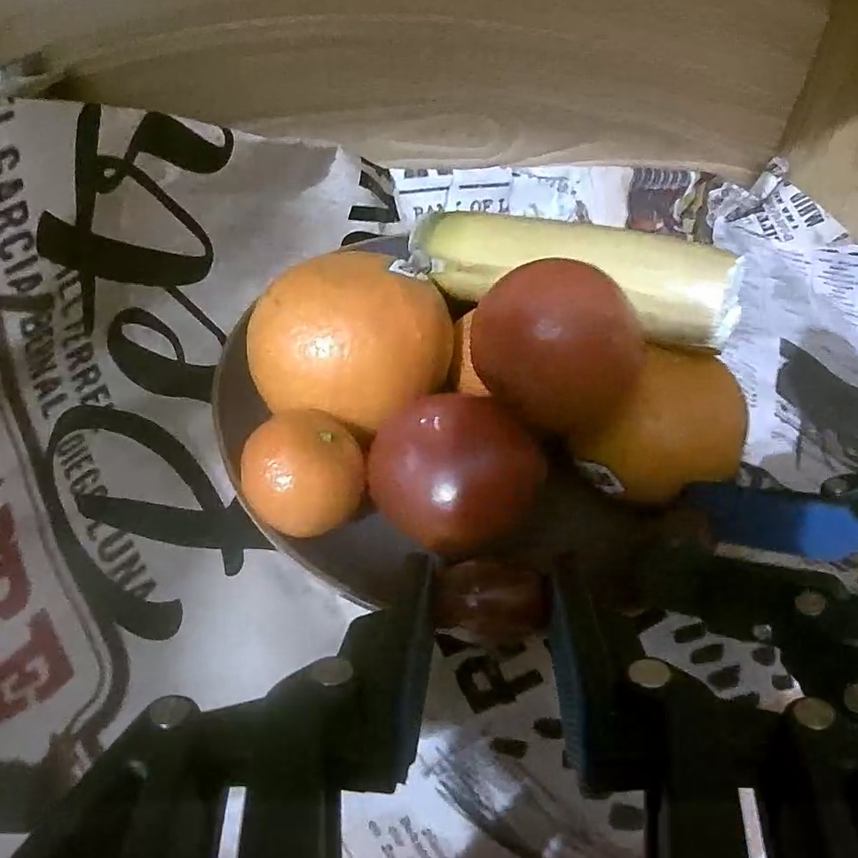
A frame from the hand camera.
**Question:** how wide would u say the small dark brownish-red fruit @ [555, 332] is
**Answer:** My estimate is 4.6cm.

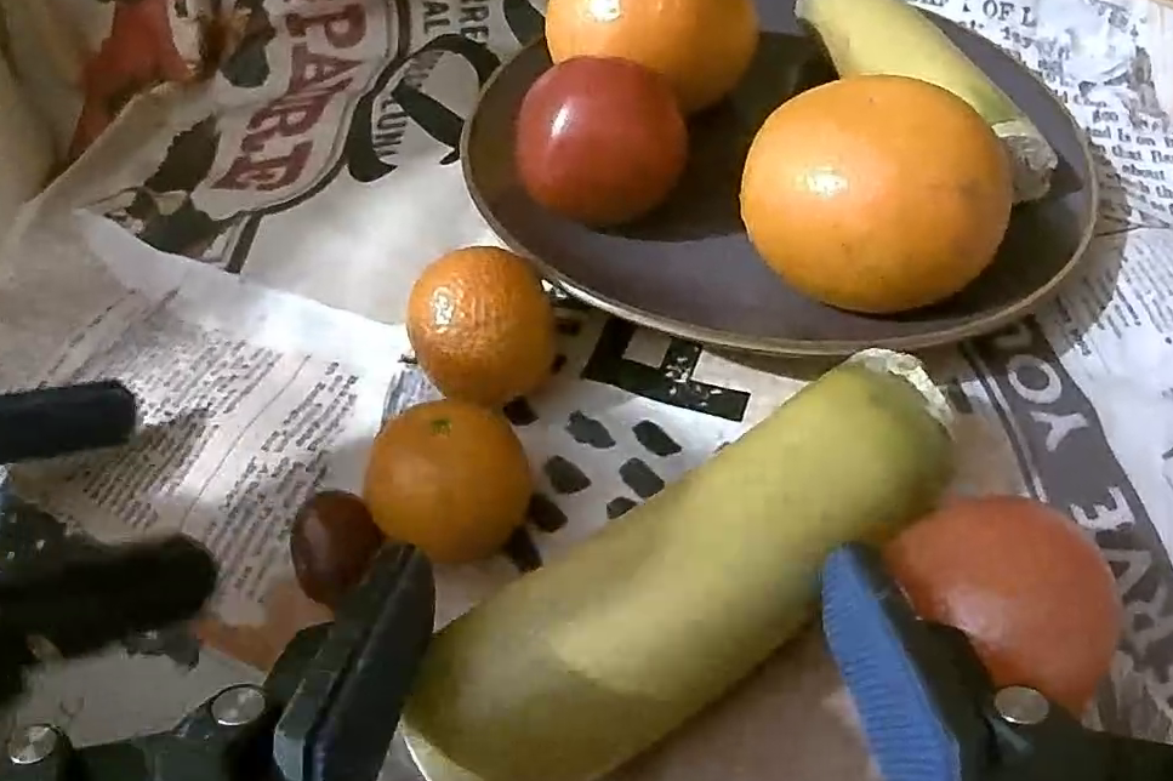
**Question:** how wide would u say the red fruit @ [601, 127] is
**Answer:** My estimate is 4.4cm.

